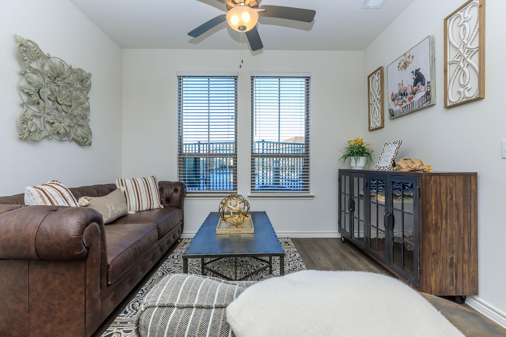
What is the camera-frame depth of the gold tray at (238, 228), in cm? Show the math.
Edge pixels: (216, 229), (253, 228)
Physical size parallel to the image plane ≈ 33.1 cm
Apparent size = √((253 - 216)² + (229 - 228)²) = 37 px
Focal length ≈ 230 px
Distance = focal length · physical size / apparent size = 230 · 33.1 / 37 = 205.8 cm
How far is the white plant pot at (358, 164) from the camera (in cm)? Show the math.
Edge pixels: (350, 162), (365, 162)
Physical size parallel to the image plane ≈ 19.6 cm
Apparent size = 365 - 350 = 15 px
Distance = focal length · physical size / apparent size = 230 · 19.6 / 15 = 300.5 cm
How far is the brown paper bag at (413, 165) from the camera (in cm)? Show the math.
Edge pixels: (394, 169), (432, 170)
Physical size parallel to the image plane ≈ 33.5 cm
Apparent size = √((432 - 394)² + (170 - 169)²) = 38 px
Distance = focal length · physical size / apparent size = 230 · 33.5 / 38 = 202.8 cm
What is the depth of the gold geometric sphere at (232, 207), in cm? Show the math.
Edge pixels: (235, 193), (235, 225)
Physical size parallel to the image plane ≈ 31.2 cm
Apparent size = 225 - 193 = 32 px
Distance = focal length · physical size / apparent size = 230 · 31.2 / 32 = 224.2 cm
